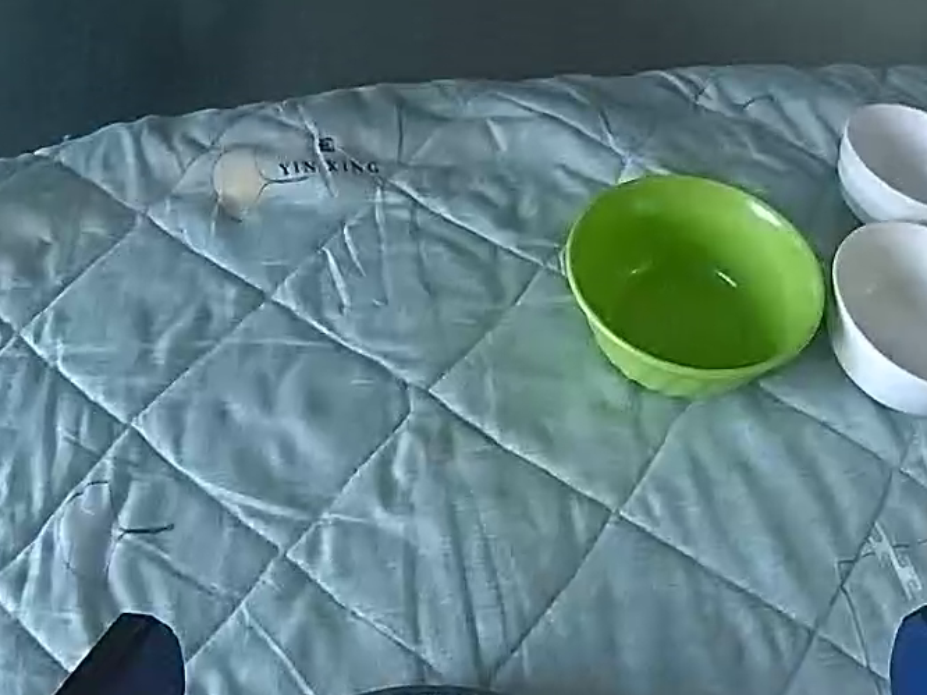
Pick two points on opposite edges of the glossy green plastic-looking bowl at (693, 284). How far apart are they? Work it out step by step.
Real span: about 11.6 cm
Opposite edges: (591, 328), (795, 228)
Span in the image = sqrt((795 - 591)^2 + (328 - 228)^2) = 227 px
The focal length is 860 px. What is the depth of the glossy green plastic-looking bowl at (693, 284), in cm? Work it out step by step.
Depth = focal length * real span / span in the image = 860 * 11.6 / 227 = 43.9 cm
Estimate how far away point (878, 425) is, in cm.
41.0
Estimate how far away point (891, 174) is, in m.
0.495
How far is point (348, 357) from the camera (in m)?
0.416
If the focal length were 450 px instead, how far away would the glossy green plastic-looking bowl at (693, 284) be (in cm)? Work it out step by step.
Depth = focal length * real span / span in the image = 450 * 11.6 / 227 = 23.0 cm
